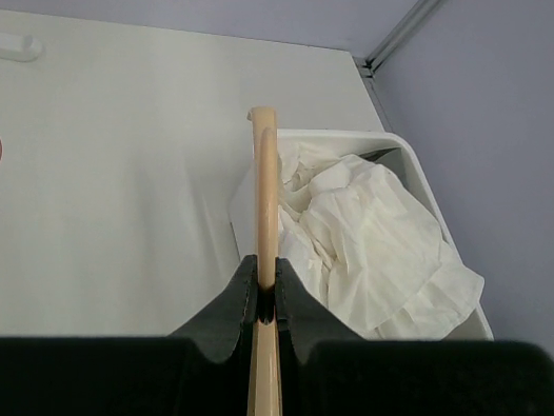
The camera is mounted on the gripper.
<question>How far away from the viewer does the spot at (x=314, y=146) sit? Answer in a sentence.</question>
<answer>Relative to the camera, the spot at (x=314, y=146) sits at a depth of 55.6 cm.</answer>
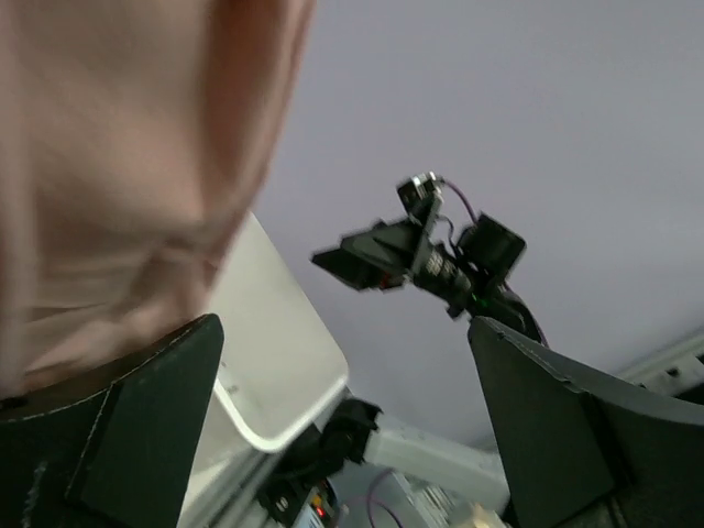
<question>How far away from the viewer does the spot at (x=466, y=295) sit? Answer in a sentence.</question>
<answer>Relative to the camera, the spot at (x=466, y=295) sits at a depth of 53.3 cm.</answer>
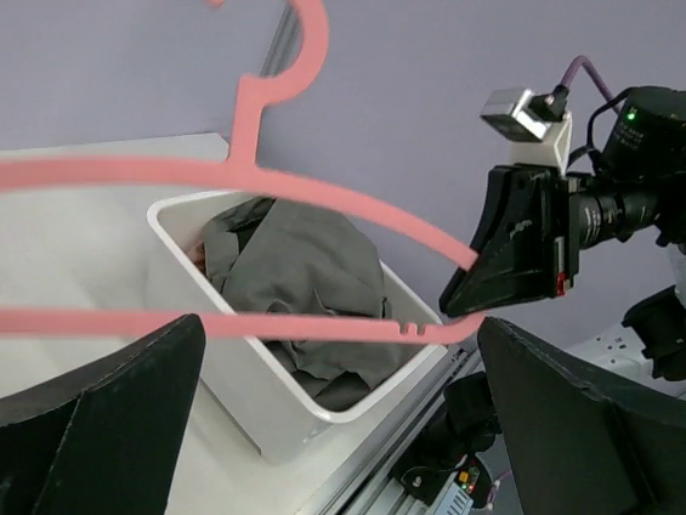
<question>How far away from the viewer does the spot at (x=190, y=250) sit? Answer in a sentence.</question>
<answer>Relative to the camera, the spot at (x=190, y=250) sits at a depth of 62.2 cm.</answer>
